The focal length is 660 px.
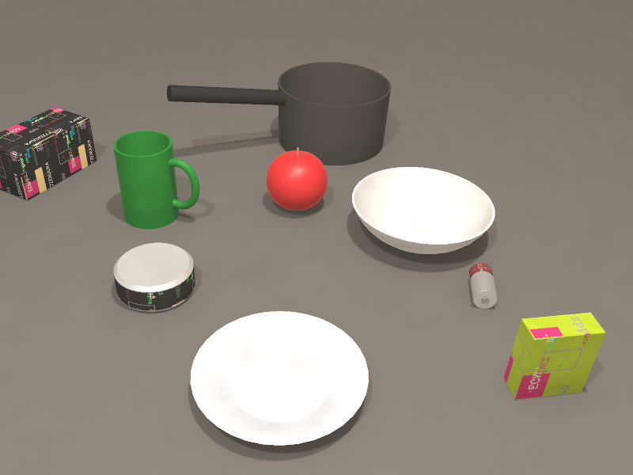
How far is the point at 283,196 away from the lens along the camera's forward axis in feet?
2.74

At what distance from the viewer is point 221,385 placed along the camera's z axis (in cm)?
61.4

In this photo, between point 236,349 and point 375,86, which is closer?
point 236,349

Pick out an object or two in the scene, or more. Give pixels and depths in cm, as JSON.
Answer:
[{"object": "mug", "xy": [150, 179], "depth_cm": 78.6}, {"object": "battery", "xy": [483, 286], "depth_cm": 72.2}, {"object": "plate", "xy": [279, 378], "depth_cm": 63.0}, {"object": "box", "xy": [553, 355], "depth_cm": 59.6}]

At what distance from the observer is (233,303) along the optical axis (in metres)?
0.72

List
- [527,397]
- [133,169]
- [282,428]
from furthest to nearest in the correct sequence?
[133,169]
[527,397]
[282,428]

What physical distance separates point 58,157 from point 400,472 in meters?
0.62

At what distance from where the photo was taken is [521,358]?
23.89 inches

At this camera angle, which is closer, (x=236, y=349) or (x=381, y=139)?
(x=236, y=349)

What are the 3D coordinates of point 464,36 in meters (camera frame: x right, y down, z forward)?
(0.331, -0.450, 1.476)

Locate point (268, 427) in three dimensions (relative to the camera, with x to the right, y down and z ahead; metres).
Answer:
(-0.042, 0.167, 0.576)

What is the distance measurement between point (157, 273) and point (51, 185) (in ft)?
0.96

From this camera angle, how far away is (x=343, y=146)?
95.8 centimetres

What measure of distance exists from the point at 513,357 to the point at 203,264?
363 millimetres

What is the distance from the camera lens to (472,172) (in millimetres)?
976

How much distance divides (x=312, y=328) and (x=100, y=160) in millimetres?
471

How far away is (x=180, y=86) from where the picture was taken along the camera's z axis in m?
0.88

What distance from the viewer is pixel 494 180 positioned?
0.96 m
